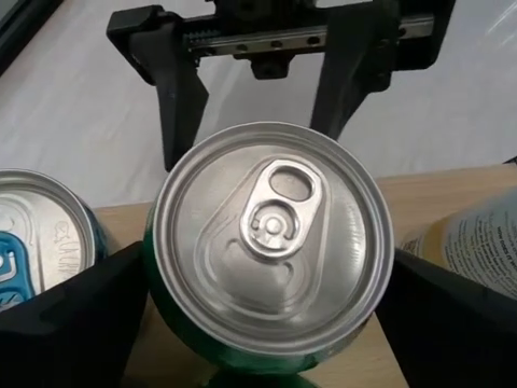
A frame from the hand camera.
**Question:** To pick up the green can, how wide is it across? Round it.
**Answer:** 2 inches.

**Question:** For this image, determine the depth of the green can. Round it.
**Answer:** 3 inches.

